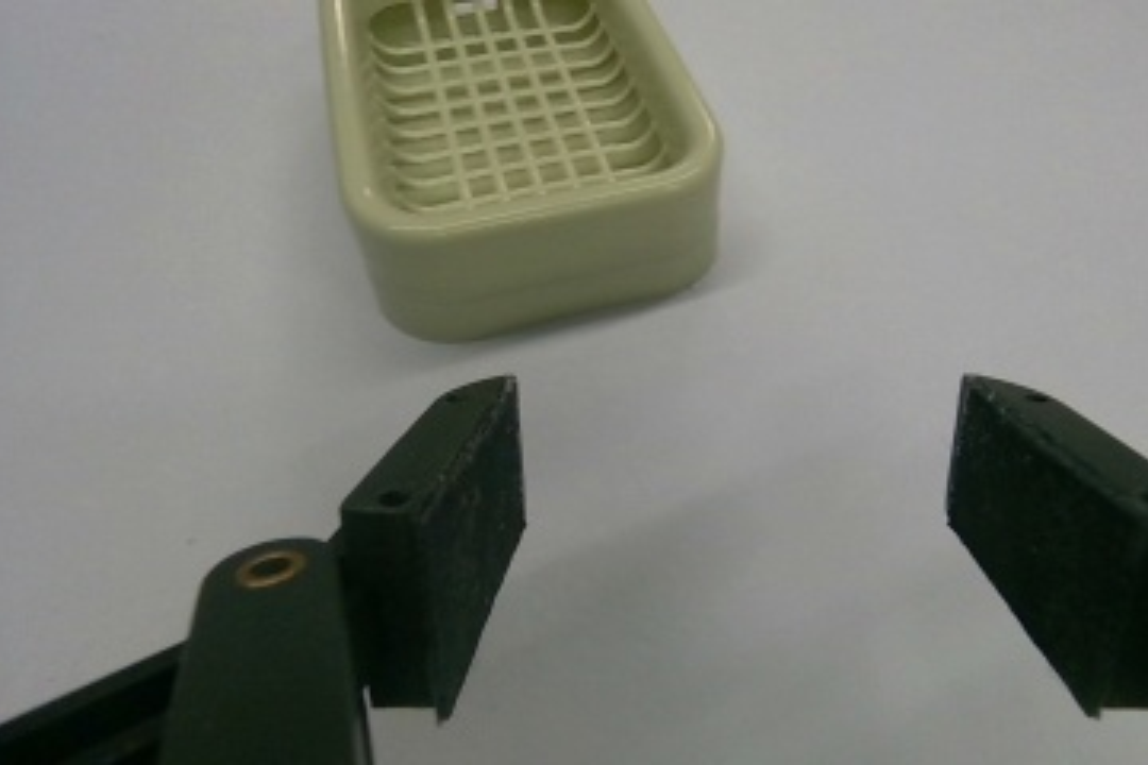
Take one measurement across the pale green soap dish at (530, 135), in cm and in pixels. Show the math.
True size ≈ 8.1 cm
Opposite edges: (339, 170), (719, 170)
Size in the image = 719 - 339 = 380 px
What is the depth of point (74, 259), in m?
0.171
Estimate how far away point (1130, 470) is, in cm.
7.3
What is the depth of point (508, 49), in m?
0.204
